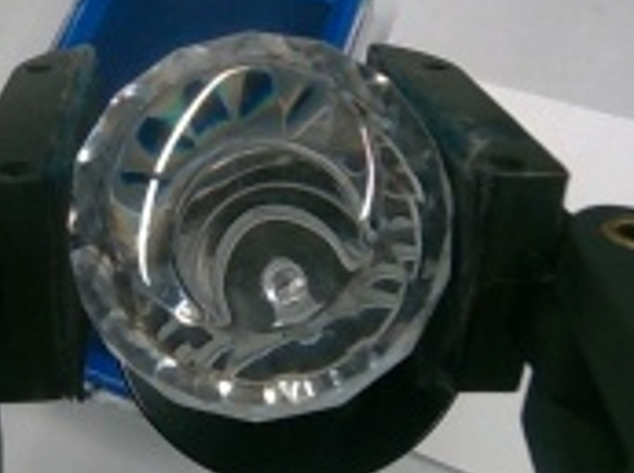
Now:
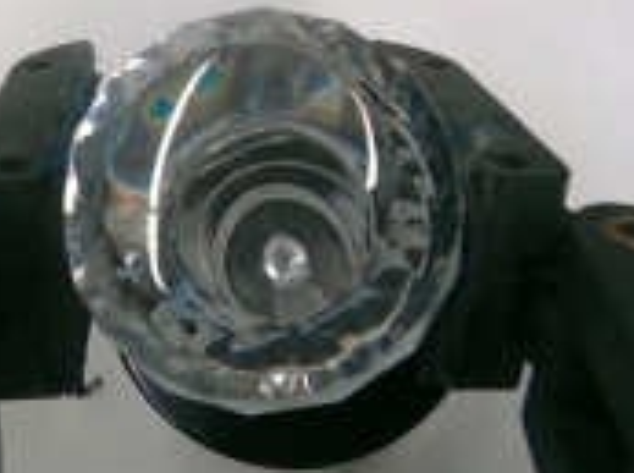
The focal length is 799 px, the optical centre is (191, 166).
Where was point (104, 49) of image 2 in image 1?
[576, 171]
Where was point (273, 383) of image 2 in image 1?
moved
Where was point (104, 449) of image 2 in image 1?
hidden
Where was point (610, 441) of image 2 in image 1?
on the gripper
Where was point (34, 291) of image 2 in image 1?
on the gripper
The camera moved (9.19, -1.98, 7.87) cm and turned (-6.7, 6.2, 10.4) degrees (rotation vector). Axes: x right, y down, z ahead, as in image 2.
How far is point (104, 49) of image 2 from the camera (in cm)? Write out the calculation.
In image 1: (576, 171)
Lens distortion: small
With the camera's turn undone = (576, 171) rotated by (6.7, -6.2, -10.4) degrees = (465, 20)
Parallax in x = 465 - 104 = 361 px
Pixels from centre = 465 - 191 = 274 px
Depth = (focal length * move right - pixels from centre * move ahead) / parallax = (799 * 9.19 - 274 * 7.87) / 361 = (7342.81 - 2156.38) / 361 = 5186.43 / 361 = 14.4 cm
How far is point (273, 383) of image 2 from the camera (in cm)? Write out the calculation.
In image 1: it moved, so can't triangulate
Depth: about 7.7 cm
